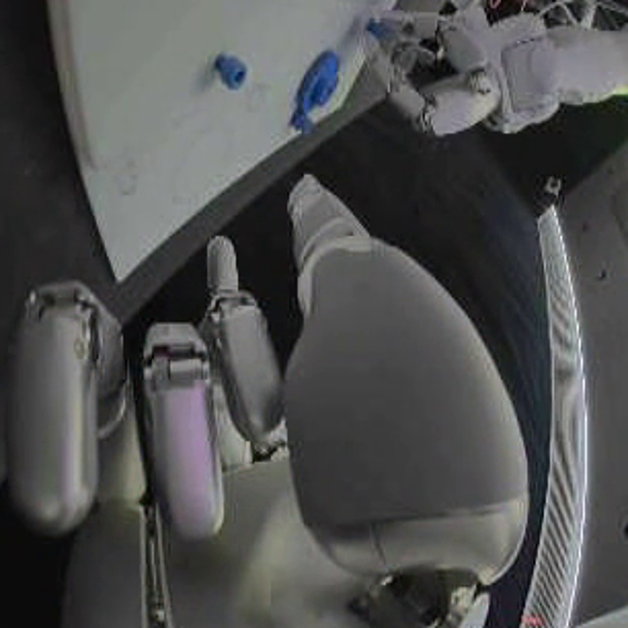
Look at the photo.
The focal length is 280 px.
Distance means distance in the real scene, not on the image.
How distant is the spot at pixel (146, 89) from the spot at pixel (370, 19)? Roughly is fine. 28 cm.
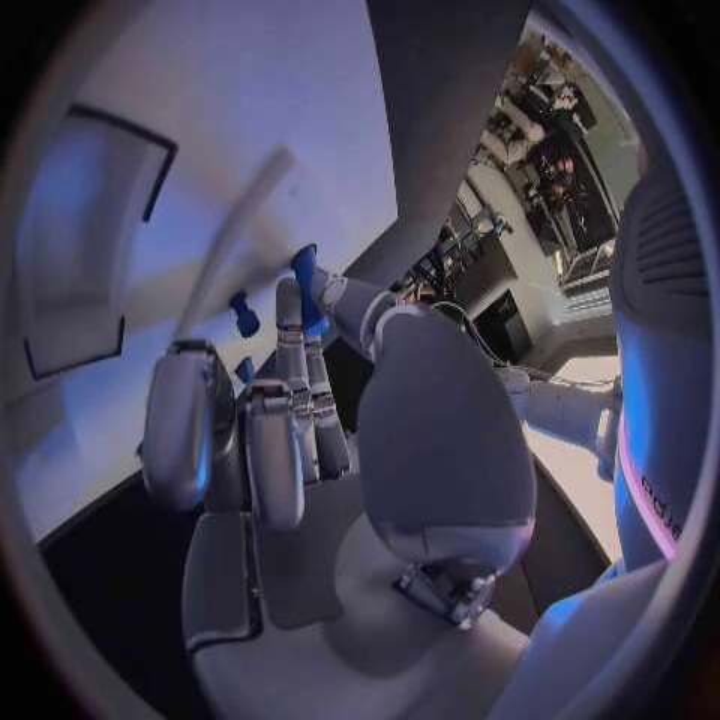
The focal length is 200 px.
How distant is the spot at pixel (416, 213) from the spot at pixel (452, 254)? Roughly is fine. 128 cm.
